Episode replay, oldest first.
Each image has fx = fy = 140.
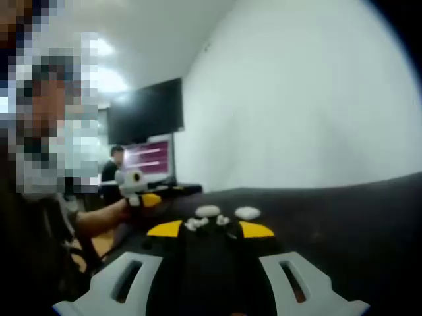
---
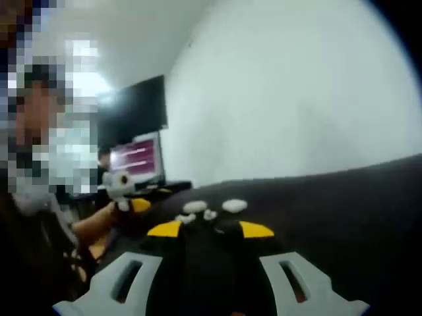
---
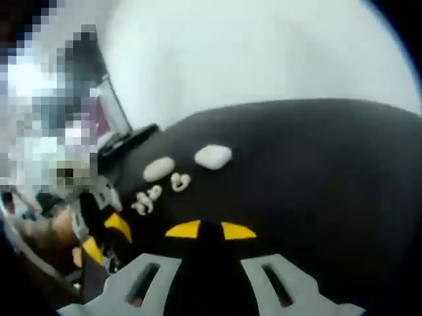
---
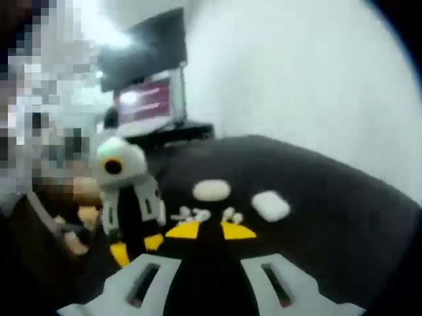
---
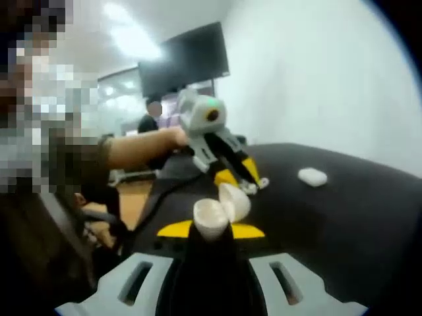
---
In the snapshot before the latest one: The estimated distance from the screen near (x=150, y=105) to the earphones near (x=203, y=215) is 65.0 cm.
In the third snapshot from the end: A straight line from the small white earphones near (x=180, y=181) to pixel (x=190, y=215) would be 6.8 cm long.
